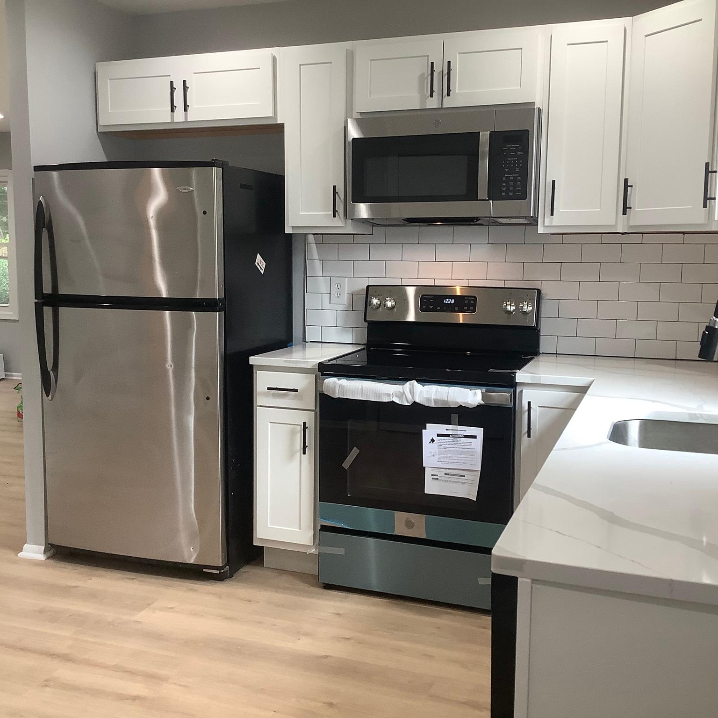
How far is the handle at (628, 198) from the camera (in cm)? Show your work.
Edge pixels: (627, 177), (625, 215)
True span ≈ 13.7 cm
Apparent span = √((627 − 625)² + (215 − 177)²) = 38 px
Focal length ≈ 860 px
Depth = focal length × true span ÷ apparent span = 860 × 13.7 ÷ 38 = 310.1 cm
